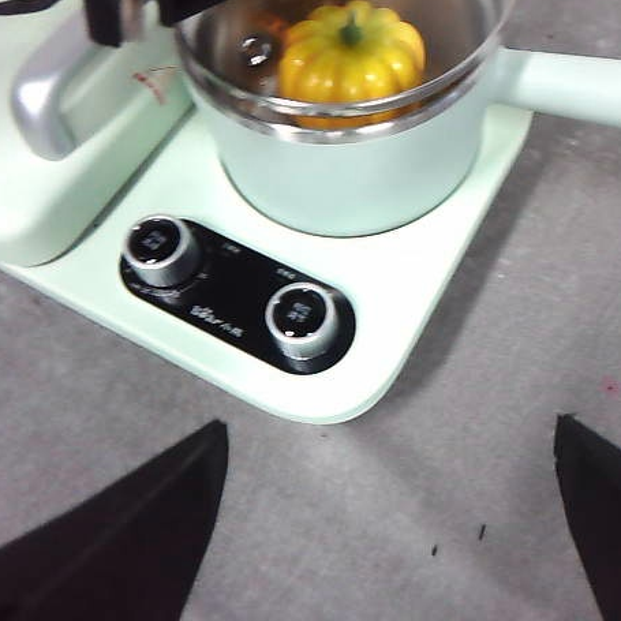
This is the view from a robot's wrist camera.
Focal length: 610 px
left or right from the jaws to the pumpkin at (352, 53) - Left.
Gripper-view vertical move to the pumpkin at (352, 53) - Up.
end effector approach offset of the pumpkin at (352, 53) - 23.9 cm.
